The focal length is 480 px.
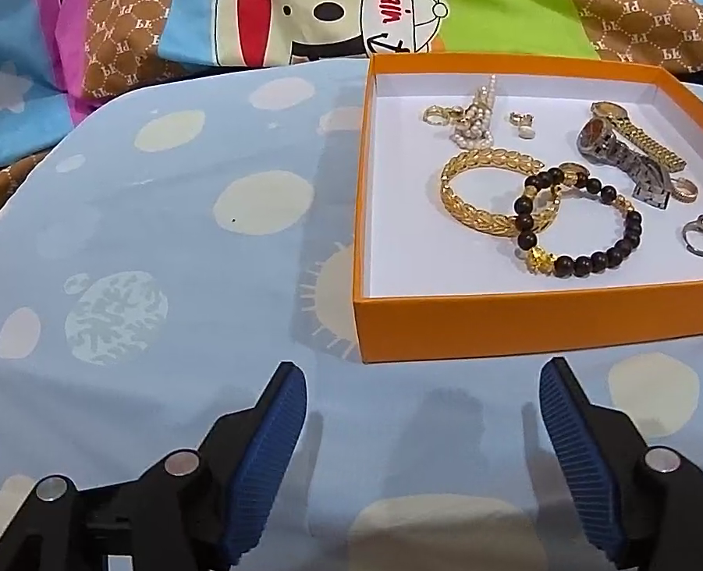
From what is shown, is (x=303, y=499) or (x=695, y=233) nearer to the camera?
(x=303, y=499)

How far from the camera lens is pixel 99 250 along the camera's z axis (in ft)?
0.72

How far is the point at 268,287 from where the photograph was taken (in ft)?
0.63

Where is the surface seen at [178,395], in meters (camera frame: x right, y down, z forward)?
(-0.062, 0.040, 0.161)

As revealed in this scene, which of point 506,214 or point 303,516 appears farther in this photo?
point 506,214

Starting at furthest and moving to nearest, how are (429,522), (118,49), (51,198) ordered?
1. (118,49)
2. (51,198)
3. (429,522)

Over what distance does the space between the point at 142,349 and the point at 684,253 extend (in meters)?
0.23

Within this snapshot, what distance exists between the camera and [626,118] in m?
0.25

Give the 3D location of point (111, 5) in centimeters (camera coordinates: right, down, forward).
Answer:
(-26.2, -27.7, 39.4)

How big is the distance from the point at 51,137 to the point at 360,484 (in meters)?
0.49

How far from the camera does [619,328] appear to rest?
0.14 meters

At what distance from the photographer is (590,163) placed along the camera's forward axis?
0.757 ft

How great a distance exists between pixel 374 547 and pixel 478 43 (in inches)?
15.64

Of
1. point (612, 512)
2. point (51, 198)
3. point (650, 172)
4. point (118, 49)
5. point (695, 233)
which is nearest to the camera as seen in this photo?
point (612, 512)

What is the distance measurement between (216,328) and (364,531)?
0.09 m

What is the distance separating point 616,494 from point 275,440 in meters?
0.07

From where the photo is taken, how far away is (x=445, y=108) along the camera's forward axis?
0.27 meters

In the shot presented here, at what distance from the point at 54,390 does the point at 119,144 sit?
19.0cm

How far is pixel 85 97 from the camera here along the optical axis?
43.2cm

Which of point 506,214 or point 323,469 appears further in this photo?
point 506,214

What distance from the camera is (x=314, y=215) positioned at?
218 millimetres

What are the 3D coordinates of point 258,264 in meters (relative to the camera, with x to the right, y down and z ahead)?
(-0.039, -0.008, 0.201)

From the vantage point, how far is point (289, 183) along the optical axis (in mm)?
238
